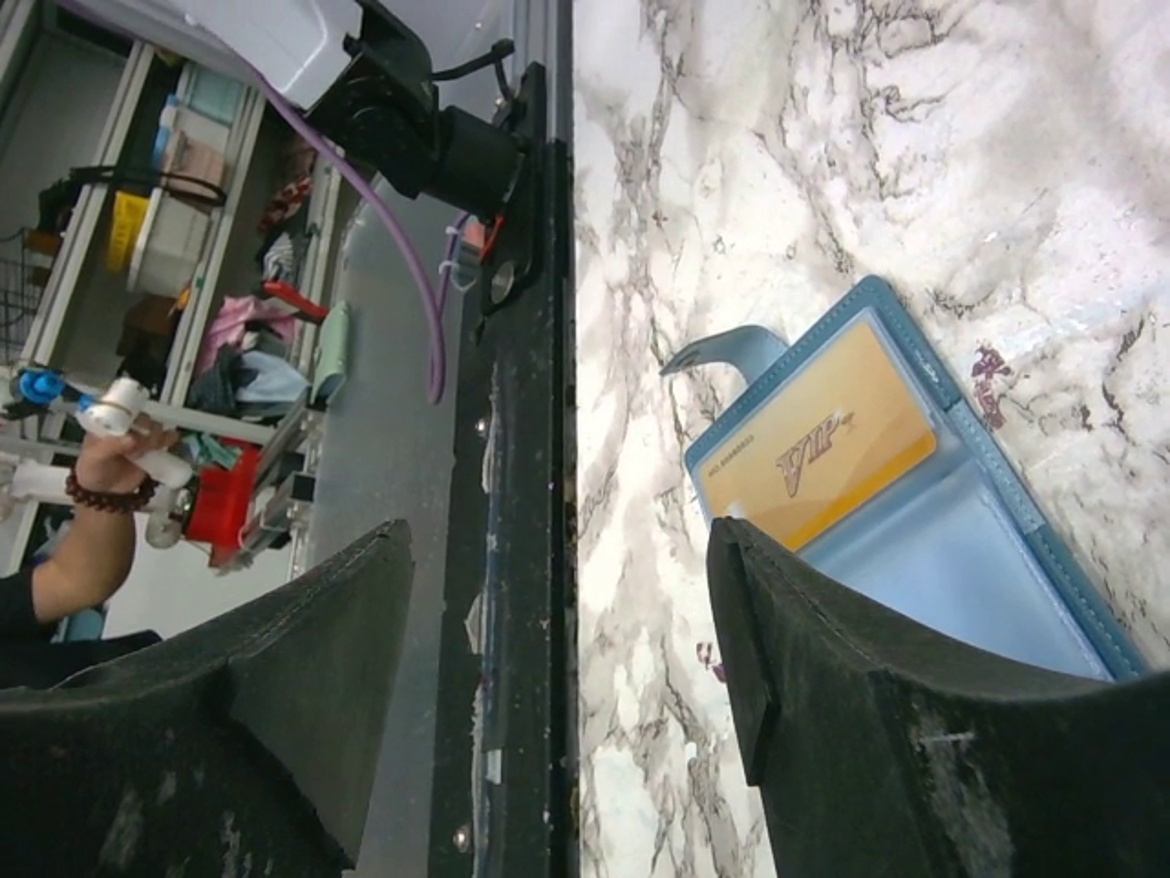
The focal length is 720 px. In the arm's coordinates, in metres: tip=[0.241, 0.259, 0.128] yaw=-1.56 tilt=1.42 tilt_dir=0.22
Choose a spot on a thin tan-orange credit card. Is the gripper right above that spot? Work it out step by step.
Thin tan-orange credit card: at (843, 430)
Where the gripper would land: (888, 608)
Gap right in the picture ~ 0.004 m
Gap up in the picture ~ 0.054 m
Picture right, in the arm's axes = (cos(yaw), sin(yaw)) = (cos(-1.56), sin(-1.56)) = (0.011, -1.000)
Picture up, in the arm's axes = (-sin(yaw), cos(yaw)) = (1.000, 0.011)
Move = gap right * picture right + gap up * picture up = 0.004 * (0.011, -1.000) + 0.054 * (1.000, 0.011) = (0.054, -0.003) m
Goal = tip + move = (0.241, 0.259) + (0.054, -0.003) = (0.295, 0.256) m
Distance to move = sqrt(0.054**2 + (-0.003)**2) = 0.054 m
Lined up (within 0.02 m)? 0.054 >= 0.02, so no
